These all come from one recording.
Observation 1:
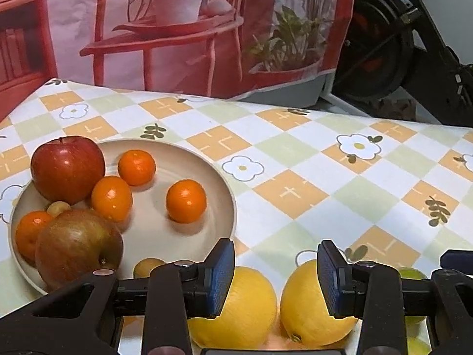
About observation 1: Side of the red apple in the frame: left.
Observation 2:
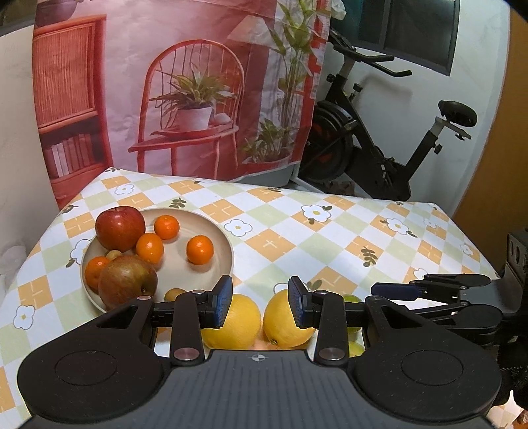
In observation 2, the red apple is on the left.
